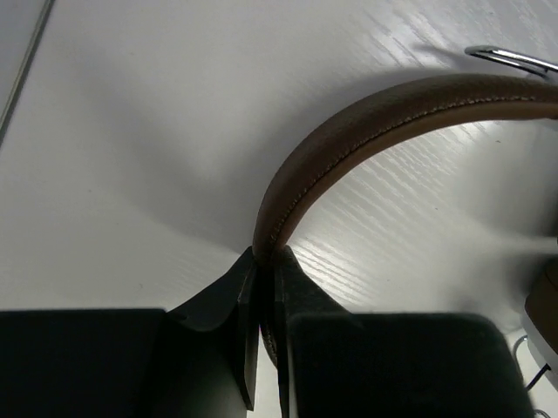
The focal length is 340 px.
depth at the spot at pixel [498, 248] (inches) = 6.1
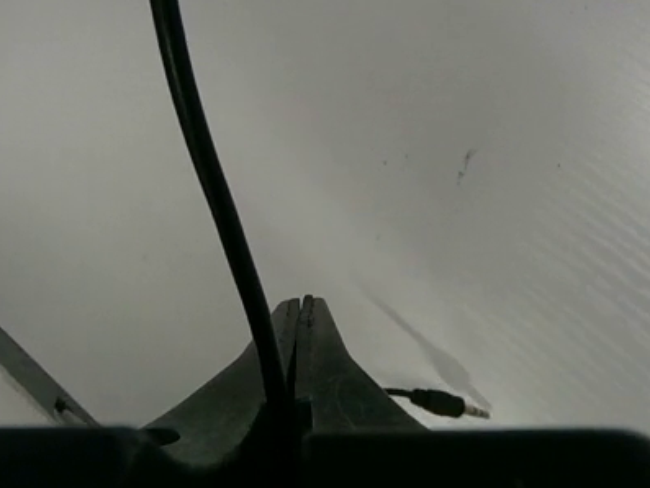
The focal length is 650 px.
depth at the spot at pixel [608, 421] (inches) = 8.9
